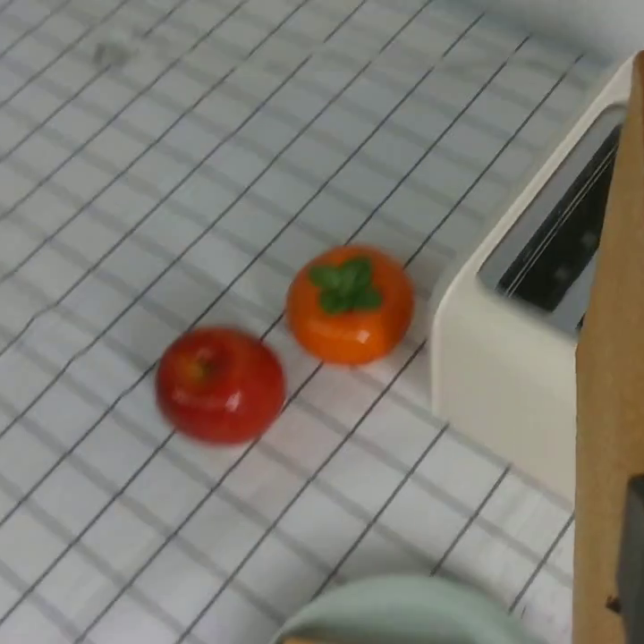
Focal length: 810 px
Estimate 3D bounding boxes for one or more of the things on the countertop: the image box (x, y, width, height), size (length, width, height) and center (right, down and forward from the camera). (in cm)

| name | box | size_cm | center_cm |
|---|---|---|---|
| red apple | [156, 326, 129, 119] | [6.8, 6.8, 7.1] | [-5.9, 4.9, 52.2] |
| orange persimmon | [286, 245, 128, 120] | [7.5, 7.5, 5.9] | [2.2, -0.2, 54.3] |

